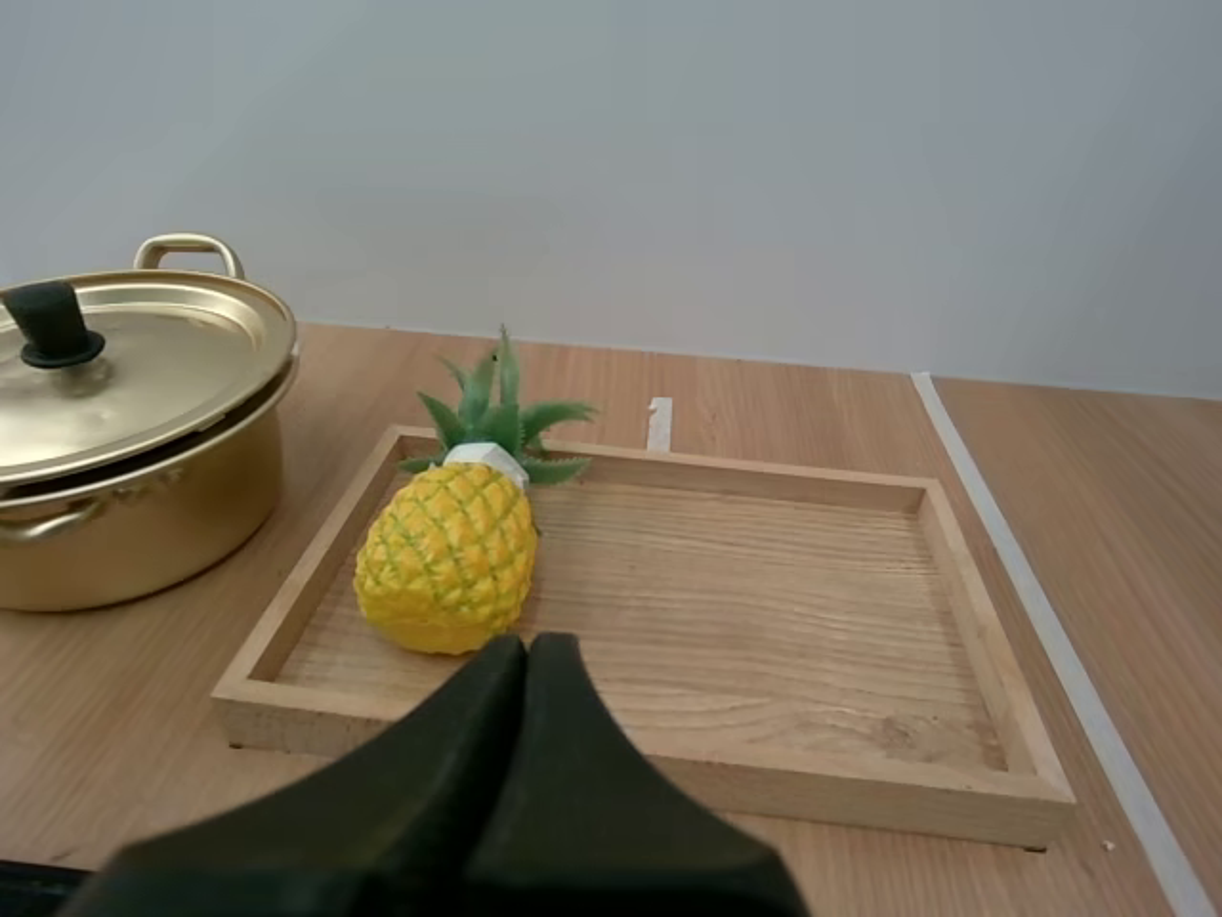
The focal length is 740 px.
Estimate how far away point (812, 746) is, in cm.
24.4
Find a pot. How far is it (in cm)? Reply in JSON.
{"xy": [146, 377], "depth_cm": 28.5}
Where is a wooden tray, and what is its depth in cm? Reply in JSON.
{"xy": [791, 635], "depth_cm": 28.2}
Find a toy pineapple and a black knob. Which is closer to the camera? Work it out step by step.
Toy pineapple: pixel (447, 554), depth ≈ 23.3 cm
Black knob: pixel (44, 310), depth ≈ 27.3 cm
Comparison: 23.3 < 27.3
Closer to the camera: toy pineapple
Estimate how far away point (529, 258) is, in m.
0.463
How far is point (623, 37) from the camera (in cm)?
38.6
